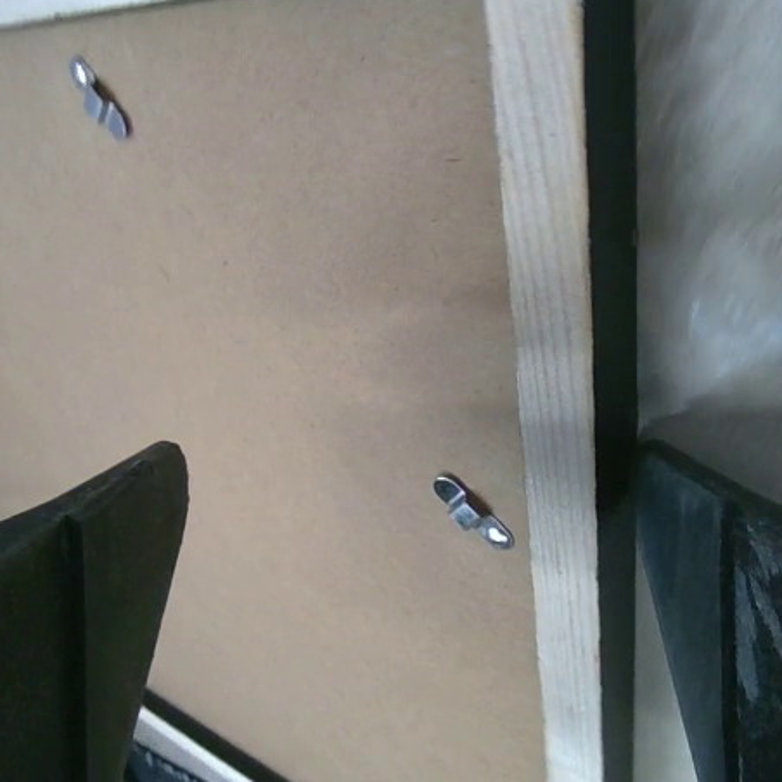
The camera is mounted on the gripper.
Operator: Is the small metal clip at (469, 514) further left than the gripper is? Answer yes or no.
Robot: No.
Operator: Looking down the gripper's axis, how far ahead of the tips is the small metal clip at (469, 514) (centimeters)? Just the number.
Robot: 0.5
